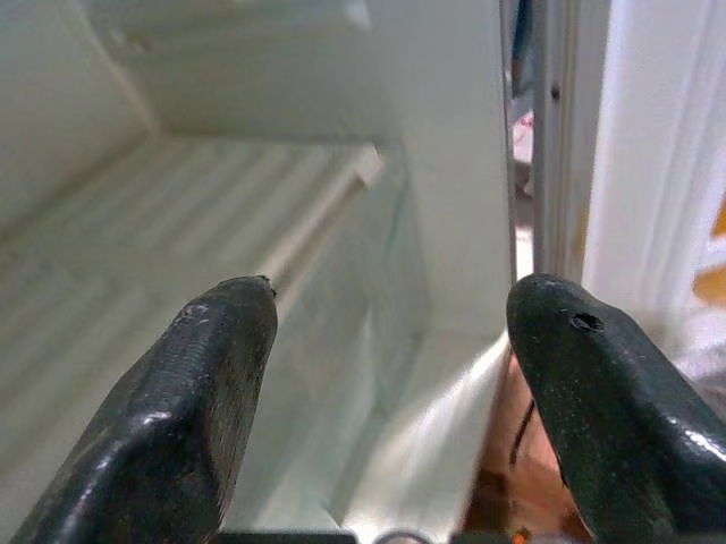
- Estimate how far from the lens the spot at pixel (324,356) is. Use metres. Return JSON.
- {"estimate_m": 0.306}
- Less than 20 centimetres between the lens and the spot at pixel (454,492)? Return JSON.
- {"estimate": false}
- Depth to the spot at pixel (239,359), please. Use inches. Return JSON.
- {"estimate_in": 3.0}
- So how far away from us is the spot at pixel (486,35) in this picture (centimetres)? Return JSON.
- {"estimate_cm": 28.8}
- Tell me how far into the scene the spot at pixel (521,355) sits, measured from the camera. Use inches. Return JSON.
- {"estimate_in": 3.8}
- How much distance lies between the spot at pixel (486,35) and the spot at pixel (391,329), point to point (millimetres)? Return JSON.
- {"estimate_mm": 237}
